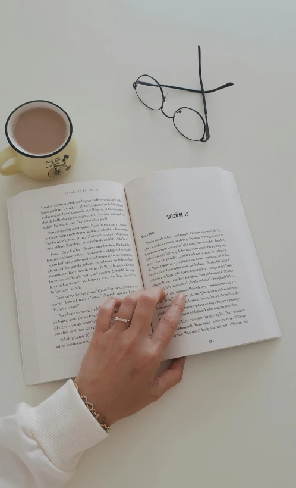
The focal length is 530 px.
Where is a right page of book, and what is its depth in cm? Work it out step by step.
Position in the image: (200, 258)
Endpoints: (164, 171), (238, 344)
Apparent span = sqrt((238 - 164)^2 + (344 - 171)^2) = 188 px
True span: about 19.8 cm
Depth = focal length * true span / apparent span = 530 * 19.8 / 188 = 55.8 cm
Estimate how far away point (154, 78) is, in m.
0.654
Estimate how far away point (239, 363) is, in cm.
54.0
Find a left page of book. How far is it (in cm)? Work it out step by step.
Position in the image: (68, 269)
Endpoints: (45, 381), (88, 181)
Apparent span = sqrt((88 - 45)^2 + (381 - 181)^2) = 205 px
True span: about 21.3 cm
Depth = focal length * true span / apparent span = 530 * 21.3 / 205 = 55.1 cm
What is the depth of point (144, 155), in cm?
61.7
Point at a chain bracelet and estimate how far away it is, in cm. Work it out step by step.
Position in the image: (93, 410)
Endpoints: (73, 381), (107, 431)
Apparent span = sqrt((107 - 73)^2 + (431 - 381)^2) = 60 px
True span: about 5.7 cm
Depth = focal length * true span / apparent span = 530 * 5.7 / 60 = 50.4 cm
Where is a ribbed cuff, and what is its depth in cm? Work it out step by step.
Position in the image: (64, 427)
Endpoints: (56, 391), (74, 469)
Apparent span = sqrt((74 - 56)^2 + (469 - 391)^2) = 80 px
True span: about 7.3 cm
Depth = focal length * true span / apparent span = 530 * 7.3 / 80 = 48.4 cm
